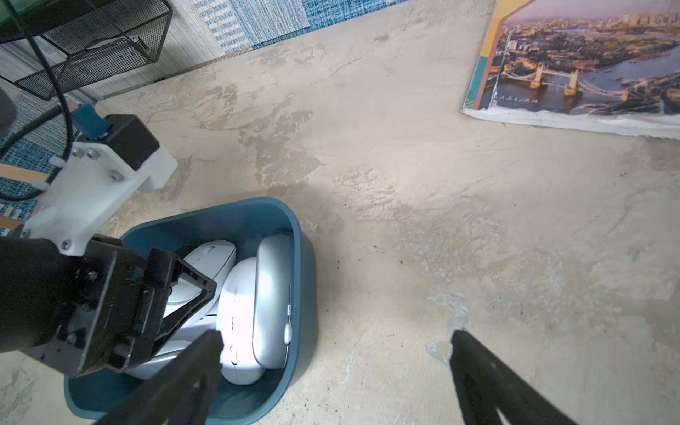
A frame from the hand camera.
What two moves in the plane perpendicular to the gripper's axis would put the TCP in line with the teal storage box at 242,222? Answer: 0.104m left, then 0.039m down.
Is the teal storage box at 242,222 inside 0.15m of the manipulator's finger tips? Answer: No.
